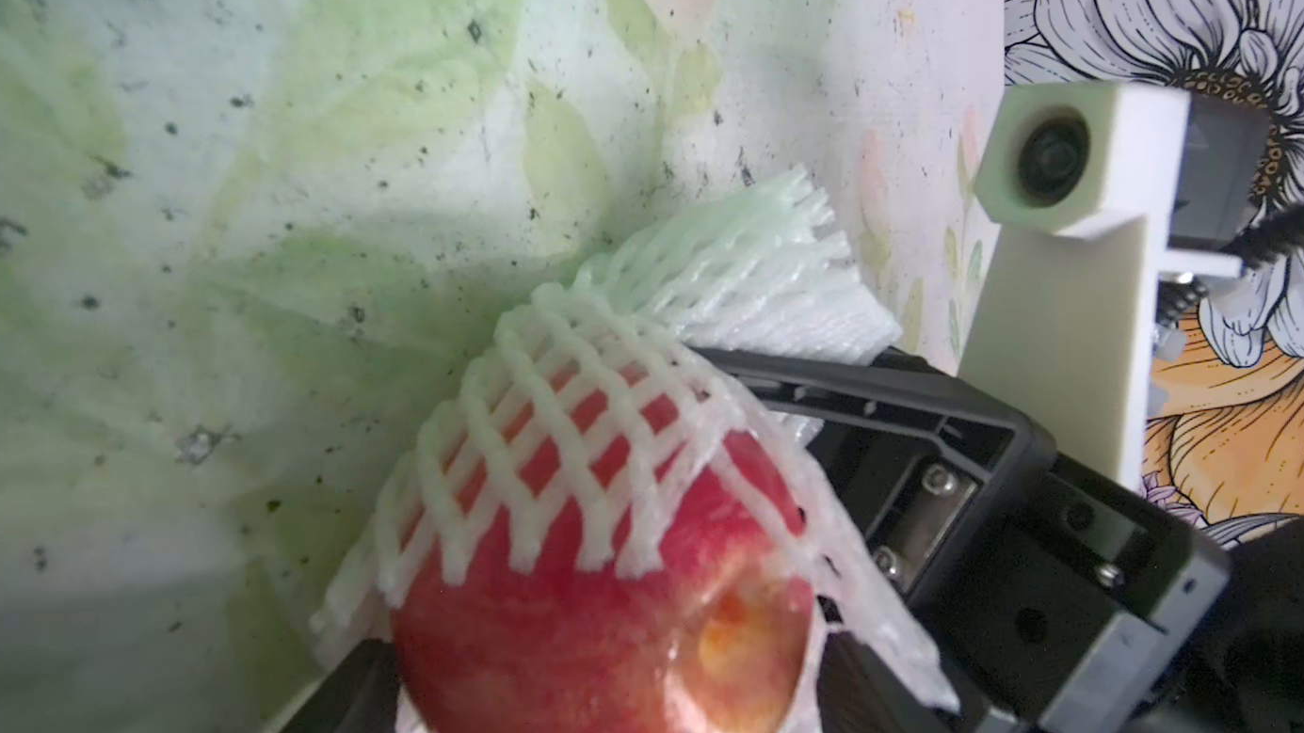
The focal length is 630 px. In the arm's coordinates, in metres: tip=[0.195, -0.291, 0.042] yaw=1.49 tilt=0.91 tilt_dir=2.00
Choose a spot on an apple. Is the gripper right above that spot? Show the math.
Apple: pixel (571, 709)
Where the gripper would land: (618, 674)
Offset right in the image: about -0.017 m
Offset up in the image: about 0.007 m, after correcting for the viewing angle (in raw pixels, the point is below the landing spot)
Image right, in the arm's axes = (cos(yaw), sin(yaw)) = (cos(1.49), sin(1.49)) = (0.081, 0.997)
Image up, in the arm's axes = (-sin(yaw), cos(yaw)) = (-0.997, 0.081)
Move = offset right * image right + offset up * image up = -0.017 * (0.081, 0.997) + 0.007 * (-0.997, 0.081) = (-0.008, -0.016) m
Target = tip + move = (0.195, -0.291) + (-0.008, -0.016) = (0.187, -0.307) m
Length of the move = sqrt((-0.008)^2 + (-0.016)^2) = 0.018 m
Lined up (within 0.02 m)? 0.018 < 0.02, so yes
